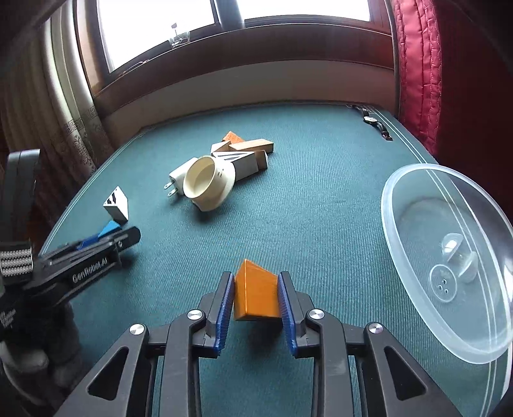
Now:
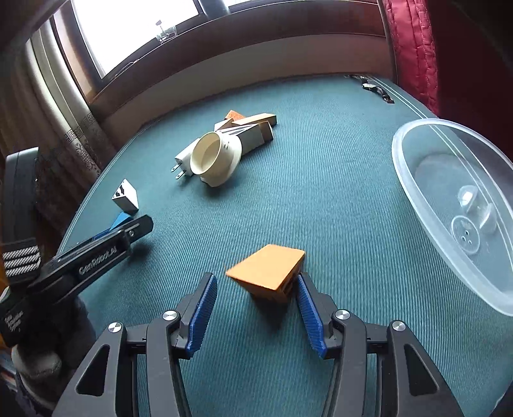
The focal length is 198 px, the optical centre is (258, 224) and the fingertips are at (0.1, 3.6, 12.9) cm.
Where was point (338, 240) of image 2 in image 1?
[316, 283]
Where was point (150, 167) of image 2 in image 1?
[144, 177]
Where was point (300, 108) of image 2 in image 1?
[298, 137]
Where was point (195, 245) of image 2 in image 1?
[179, 269]
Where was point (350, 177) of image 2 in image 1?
[337, 219]
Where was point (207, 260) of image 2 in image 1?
[191, 286]
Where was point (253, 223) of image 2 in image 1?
[237, 255]
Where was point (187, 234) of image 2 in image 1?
[173, 256]
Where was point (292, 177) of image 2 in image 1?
[281, 213]
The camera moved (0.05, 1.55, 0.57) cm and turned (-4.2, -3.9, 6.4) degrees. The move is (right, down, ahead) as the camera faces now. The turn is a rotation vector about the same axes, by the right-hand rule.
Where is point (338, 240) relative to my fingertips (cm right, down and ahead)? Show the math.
In image 1: (316, 283)
Lens distortion: too large to triangulate
Depth by eye ≈ 12.4 cm
Right of the camera ≈ 5.4 cm
Down from the camera ≈ 1.1 cm
Offset = (right, down, depth) - fingertips = (5.4, 1.1, 12.4) - (0.1, 3.6, 12.9) = (5.3, -2.5, -0.5) cm
Is that point where the fingertips would close? no
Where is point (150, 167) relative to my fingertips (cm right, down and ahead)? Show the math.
In image 1: (144, 177)
Lens distortion: too large to triangulate
Depth by eye ≈ 28.1 cm
Right of the camera ≈ -17.6 cm
Down from the camera ≈ -9.3 cm
Offset = (right, down, depth) - fingertips = (-17.6, -9.3, 28.1) - (0.1, 3.6, 12.9) = (-17.7, -12.9, 15.2) cm
Is that point where the fingertips would close? no
